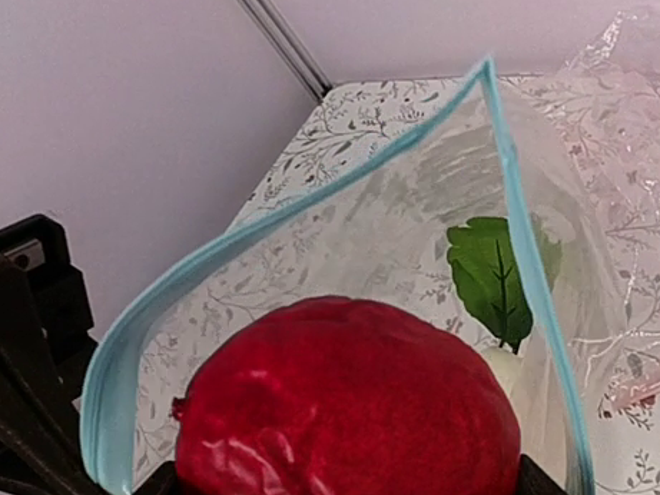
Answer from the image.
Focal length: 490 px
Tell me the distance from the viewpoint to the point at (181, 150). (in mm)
Approx. 678 mm.
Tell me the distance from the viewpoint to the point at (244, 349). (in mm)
Approx. 86 mm.
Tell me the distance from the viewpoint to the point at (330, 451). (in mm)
Approx. 70 mm.
